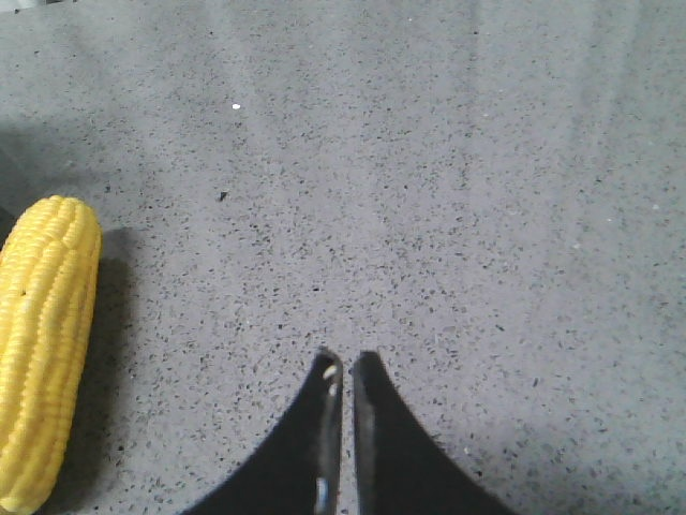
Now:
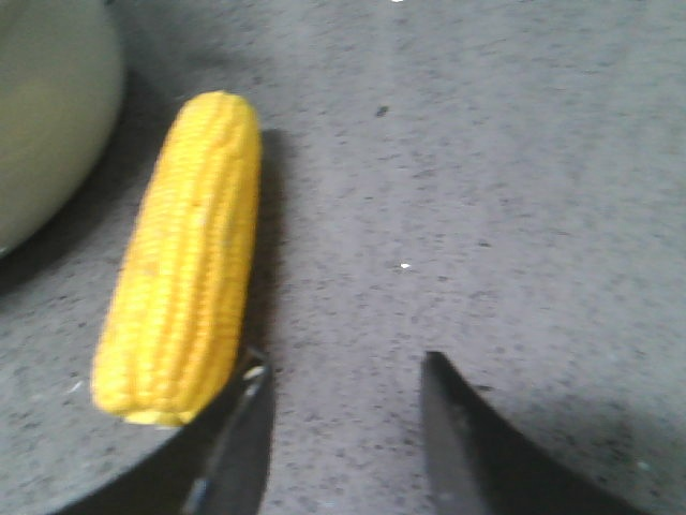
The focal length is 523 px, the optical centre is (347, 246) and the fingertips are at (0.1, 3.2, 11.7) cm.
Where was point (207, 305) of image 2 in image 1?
[29, 385]
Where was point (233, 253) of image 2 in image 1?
[61, 335]
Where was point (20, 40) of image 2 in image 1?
out of view
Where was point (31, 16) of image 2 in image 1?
out of view
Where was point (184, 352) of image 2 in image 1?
[3, 433]
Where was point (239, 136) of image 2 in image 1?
[72, 231]
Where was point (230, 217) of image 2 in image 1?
[59, 301]
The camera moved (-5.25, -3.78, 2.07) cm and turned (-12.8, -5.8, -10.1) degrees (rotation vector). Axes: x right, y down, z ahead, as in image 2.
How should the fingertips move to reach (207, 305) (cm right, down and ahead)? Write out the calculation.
In image 1: (29, 385)
Lens distortion: small
Without the rotation = (29, 385) rotated by (12.8, 5.8, 10.1) degrees = (95, 213)
Disparity in x = 95 − 207 = -112 px
Pixels from centre = 95 − 347 = -252 px
Depth = (focal length × move right − pixels from centre × move ahead) ÷ disparity = (523 × (-5.25) − (-252) × 2.07) ÷ (-112) = (-2745.75 − (-521.64)) ÷ (-112) = -2224.11 ÷ (-112) = 19.9 cm
Right of the camera = (x − centre x) × depth ÷ focal length = (207 − 347) × 19.9 ÷ 523 = -5.3 cm
Down from the camera = (y − centre y) × depth ÷ focal length = (305 − 246) × 19.9 ÷ 523 = 2.2 cm
From the fingertips = (right, down, depth) − fingertips = (-5.3, 2.2, 19.9) − (0.1, 3.2, 11.7) = (-5.4, -1.0, 8.2) cm
Between the fingers? no
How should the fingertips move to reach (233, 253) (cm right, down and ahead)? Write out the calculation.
In image 1: (61, 335)
Lens distortion: small
Without the rotation = (61, 335) rotated by (12.8, 5.8, 10.1) degrees = (126, 172)
Disparity in x = 126 − 233 = -107 px
Pixels from centre = 126 − 347 = -221 px
Depth = (focal length × move right − pixels from centre × move ahead) ÷ disparity = (523 × (-5.25) − (-221) × 2.07) ÷ (-107) = (-2745.75 − (-457.47)) ÷ (-107) = -2288.28 ÷ (-107) = 21.4 cm
Right of the camera = (x − centre x) × depth ÷ focal length = (233 − 347) × 21.4 ÷ 523 = -4.7 cm
Down from the camera = (y − centre y) × depth ÷ focal length = (253 − 246) × 21.4 ÷ 523 = 0.3 cm
From the fingertips = (right, down, depth) − fingertips = (-4.7, 0.3, 21.4) − (0.1, 3.2, 11.7) = (-4.8, -2.9, 9.7) cm
Between the fingers? no
